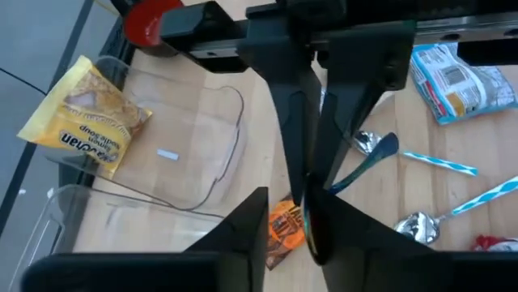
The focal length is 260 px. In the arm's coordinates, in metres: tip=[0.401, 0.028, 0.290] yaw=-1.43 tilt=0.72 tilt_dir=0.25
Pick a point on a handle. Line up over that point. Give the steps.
Handle: at (470, 170)
Going straight down, the gripper lands at: (288, 233)
Gap right in the image ≈ 0.261 m
Gap up in the image ≈ 0.082 m
Image right, in the arm's axes = (cos(yaw), sin(yaw)) = (cos(-1.43), sin(-1.43)) = (0.140, -0.990)
Image up, in the arm's axes = (-sin(yaw), cos(yaw)) = (0.990, 0.140)
Move = gap right × image right + gap up × image up = 0.261 × (0.140, -0.990) + 0.082 × (0.990, 0.140) = (0.118, -0.247) m
New position = tip + move = (0.401, 0.028) + (0.118, -0.247) = (0.519, -0.219) m
Length of the move = √(0.118² + (-0.247)²) = 0.274 m
Lined up before moving (within 0.02 m)? 0.274 ≥ 0.02, so no
